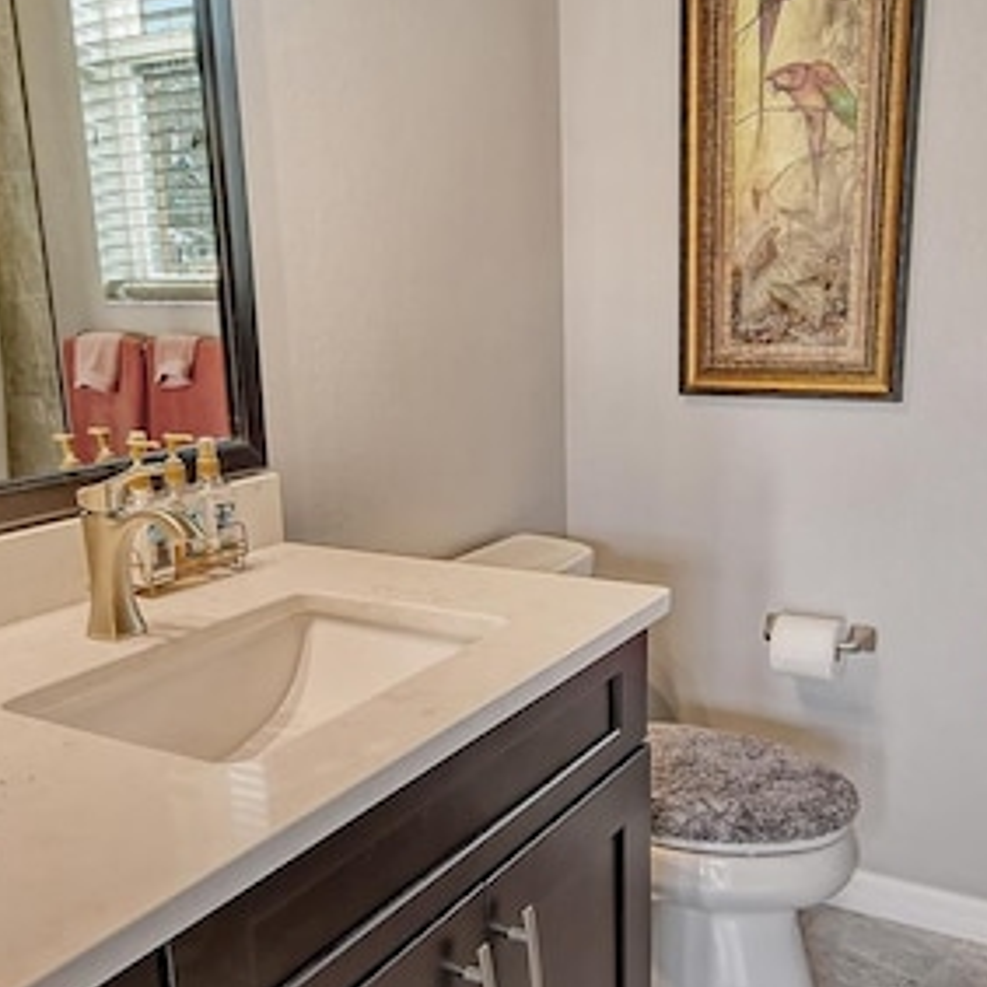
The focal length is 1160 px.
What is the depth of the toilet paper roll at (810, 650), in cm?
211.7
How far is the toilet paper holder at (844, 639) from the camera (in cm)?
215.0
